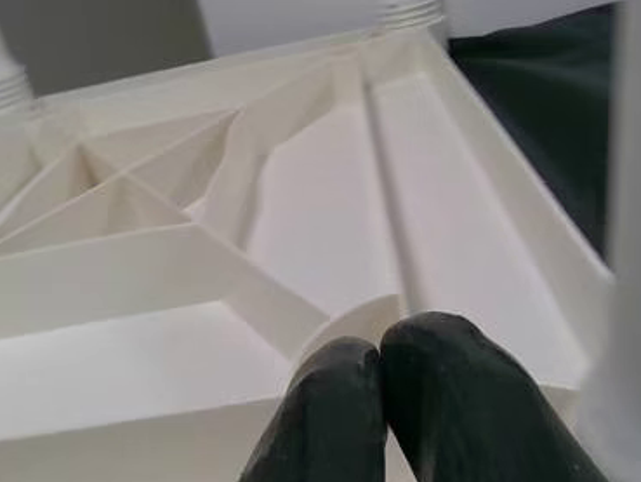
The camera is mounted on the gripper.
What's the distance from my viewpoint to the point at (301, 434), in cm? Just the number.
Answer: 6.8
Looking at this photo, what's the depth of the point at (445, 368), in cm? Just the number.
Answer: 7.9
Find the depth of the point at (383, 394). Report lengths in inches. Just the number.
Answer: 3.5
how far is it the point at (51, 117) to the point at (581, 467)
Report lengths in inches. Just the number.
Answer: 21.4
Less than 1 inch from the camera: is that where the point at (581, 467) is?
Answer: no
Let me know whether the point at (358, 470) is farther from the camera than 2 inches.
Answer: yes
